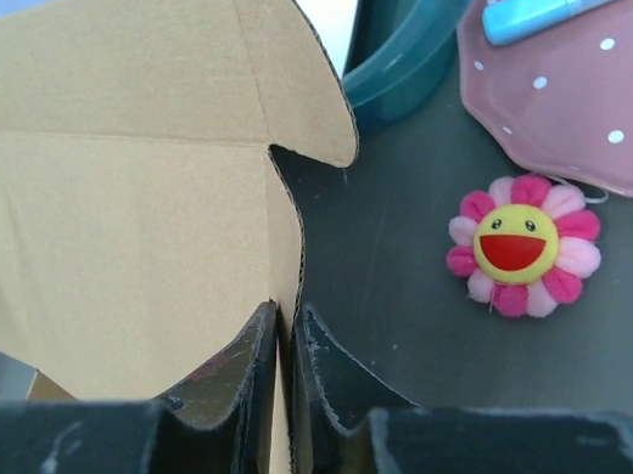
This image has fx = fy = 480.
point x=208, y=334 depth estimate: 0.191 metres
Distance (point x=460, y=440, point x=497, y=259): 0.223 metres
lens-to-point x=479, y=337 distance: 0.250 metres
